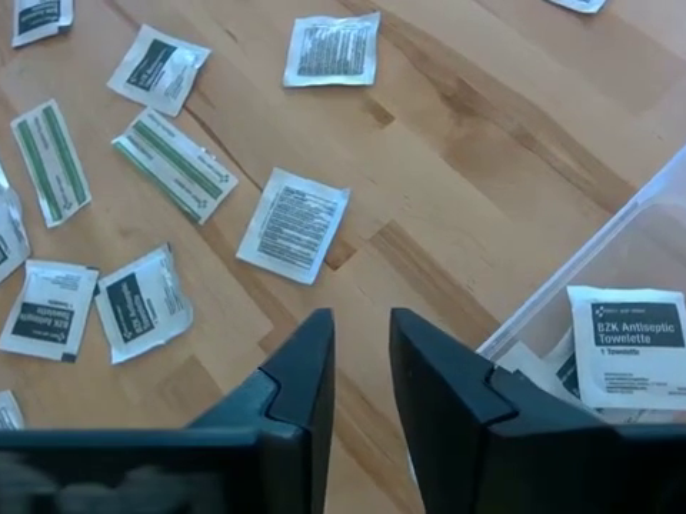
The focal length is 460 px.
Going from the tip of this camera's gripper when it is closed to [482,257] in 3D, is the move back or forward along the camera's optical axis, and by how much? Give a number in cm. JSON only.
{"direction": "forward", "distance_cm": 13.5}

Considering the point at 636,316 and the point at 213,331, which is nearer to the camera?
the point at 636,316

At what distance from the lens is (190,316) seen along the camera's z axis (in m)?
0.258

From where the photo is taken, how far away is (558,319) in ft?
0.743

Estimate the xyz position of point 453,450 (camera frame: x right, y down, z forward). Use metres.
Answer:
(0.017, 0.030, 0.072)

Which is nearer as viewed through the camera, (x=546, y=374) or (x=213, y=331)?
(x=546, y=374)

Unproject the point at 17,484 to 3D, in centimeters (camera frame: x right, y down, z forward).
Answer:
(-2.3, 1.6, 3.3)

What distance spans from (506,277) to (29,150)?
1.023 feet

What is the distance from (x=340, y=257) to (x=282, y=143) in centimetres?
8.0

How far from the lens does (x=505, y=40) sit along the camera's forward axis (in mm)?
274

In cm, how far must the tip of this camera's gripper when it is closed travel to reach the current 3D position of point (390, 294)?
13.8

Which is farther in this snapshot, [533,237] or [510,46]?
[510,46]

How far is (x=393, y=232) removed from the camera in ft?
0.835

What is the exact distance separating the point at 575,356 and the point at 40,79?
14.80 inches

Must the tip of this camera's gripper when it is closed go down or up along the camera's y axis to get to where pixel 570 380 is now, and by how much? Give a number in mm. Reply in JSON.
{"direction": "down", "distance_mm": 39}

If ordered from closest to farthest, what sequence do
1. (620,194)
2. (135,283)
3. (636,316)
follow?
(636,316) < (620,194) < (135,283)

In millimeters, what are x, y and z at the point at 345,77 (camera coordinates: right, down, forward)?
(1, -108, 280)

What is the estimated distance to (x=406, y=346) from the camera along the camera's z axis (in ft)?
0.300

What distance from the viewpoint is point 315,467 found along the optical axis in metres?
0.066

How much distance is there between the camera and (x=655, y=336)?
8.33 inches

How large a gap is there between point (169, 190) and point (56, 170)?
0.085 metres

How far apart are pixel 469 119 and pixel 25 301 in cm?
28.2

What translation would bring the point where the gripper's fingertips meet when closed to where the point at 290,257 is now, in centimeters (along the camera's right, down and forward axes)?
(-3.6, -1.7, 14.8)

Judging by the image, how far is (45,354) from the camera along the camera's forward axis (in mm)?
264

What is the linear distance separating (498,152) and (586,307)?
94mm

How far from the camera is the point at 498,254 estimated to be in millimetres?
243

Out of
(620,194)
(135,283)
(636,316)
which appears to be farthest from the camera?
(135,283)
